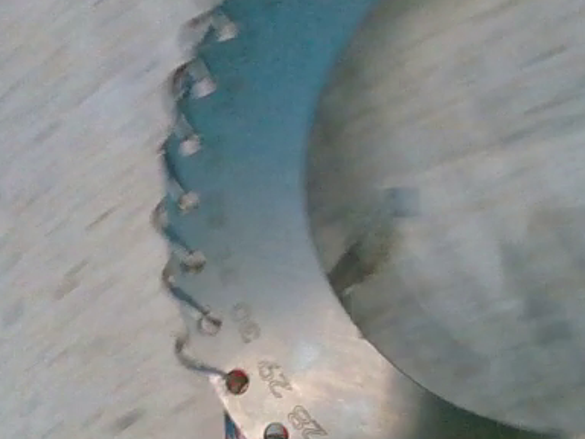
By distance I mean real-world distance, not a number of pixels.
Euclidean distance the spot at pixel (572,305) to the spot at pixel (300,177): 5.6 centimetres
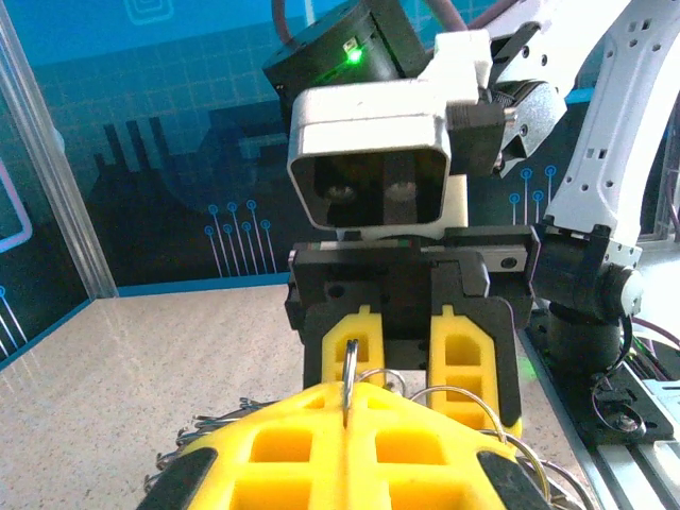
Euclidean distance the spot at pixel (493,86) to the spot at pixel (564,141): 48.6 centimetres
